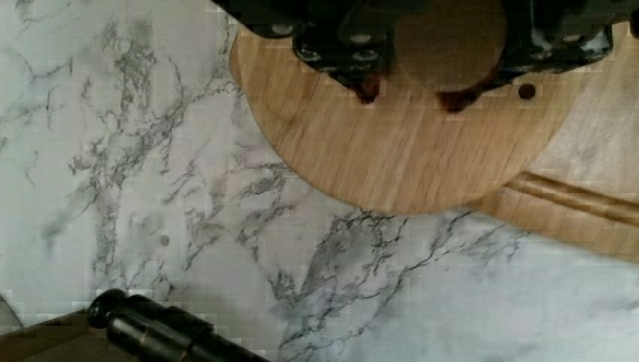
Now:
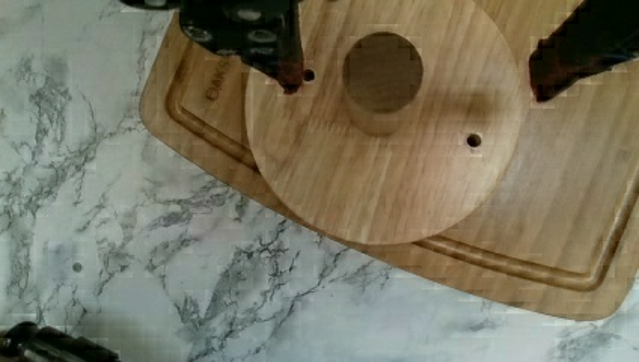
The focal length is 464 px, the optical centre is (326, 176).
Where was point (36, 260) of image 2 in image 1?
[122, 234]
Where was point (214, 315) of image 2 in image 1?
[311, 291]
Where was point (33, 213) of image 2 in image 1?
[119, 184]
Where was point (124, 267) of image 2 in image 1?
[214, 239]
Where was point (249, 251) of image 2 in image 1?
[349, 219]
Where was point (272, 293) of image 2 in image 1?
[375, 266]
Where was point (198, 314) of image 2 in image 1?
[293, 290]
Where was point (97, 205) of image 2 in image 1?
[185, 174]
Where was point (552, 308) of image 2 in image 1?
out of view
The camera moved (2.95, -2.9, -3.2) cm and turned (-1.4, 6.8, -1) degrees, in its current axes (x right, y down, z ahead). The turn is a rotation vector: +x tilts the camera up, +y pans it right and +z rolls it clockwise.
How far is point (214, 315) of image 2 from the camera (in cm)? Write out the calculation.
Same point in image 1: (311, 291)
Lens distortion: small
Corrected for the turn = (311, 291) rotated by (1.4, -6.8, 1) degrees = (254, 279)
Parallax in x = 254 - 214 = 40 px
Pixels from centre = 254 - 326 = -72 px
Depth = (focal length * move right - pixels from centre * move ahead) / parallax = (464 * 2.95 - (-72) * (-3.2)) / 40 = (1368.8 - 230.4) / 40 = 1138.4 / 40 = 28.5 cm
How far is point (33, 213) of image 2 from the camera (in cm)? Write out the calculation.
Same point in image 1: (119, 184)
Lens distortion: small
Corrected for the turn = (119, 184) rotated by (1.4, -6.8, 1) degrees = (49, 168)
Parallax in y = 168 - 213 = -45 px
Pixels from centre = 168 - 176 = -8 px
Depth = (focal length * move down - pixels from centre * move ahead) / parallax = (464 * (-2.9) - (-8) * (-3.2)) / (-45) = (-1345.6 - 25.6) / (-45) = -1371.2 / (-45) = 30.5 cm
